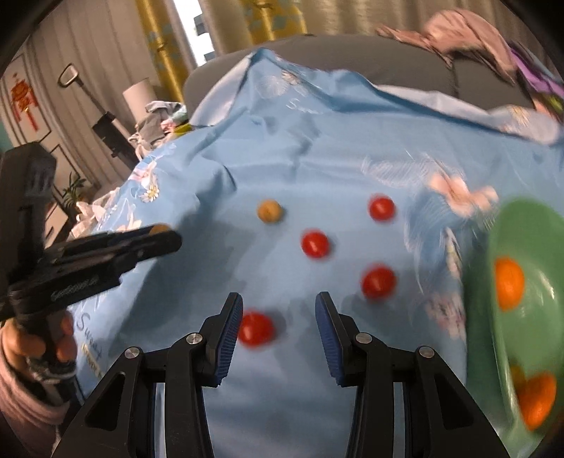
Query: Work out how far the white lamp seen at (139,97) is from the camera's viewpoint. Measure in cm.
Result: About 73.2 cm.
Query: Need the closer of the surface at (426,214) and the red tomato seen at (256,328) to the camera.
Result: The red tomato seen at (256,328).
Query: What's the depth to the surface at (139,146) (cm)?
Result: About 57.3 cm.
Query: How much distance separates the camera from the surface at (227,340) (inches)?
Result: About 3.2 in.
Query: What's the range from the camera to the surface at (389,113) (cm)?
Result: About 37.9 cm.
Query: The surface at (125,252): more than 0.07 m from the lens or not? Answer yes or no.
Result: Yes.
